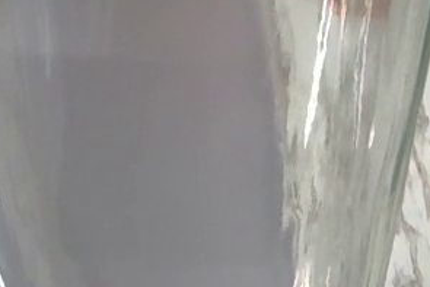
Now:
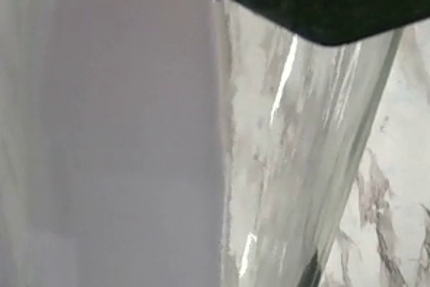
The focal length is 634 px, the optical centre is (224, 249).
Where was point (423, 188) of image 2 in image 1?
out of view
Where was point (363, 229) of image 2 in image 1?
out of view
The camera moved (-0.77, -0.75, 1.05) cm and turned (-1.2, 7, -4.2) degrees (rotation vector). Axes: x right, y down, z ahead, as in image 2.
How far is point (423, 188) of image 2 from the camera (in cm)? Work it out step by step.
Same point in image 1: out of view, so can't triangulate
Depth by eye ≈ 41.9 cm
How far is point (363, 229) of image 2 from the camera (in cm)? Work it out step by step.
Same point in image 1: out of view, so can't triangulate
Depth by eye ≈ 48.4 cm
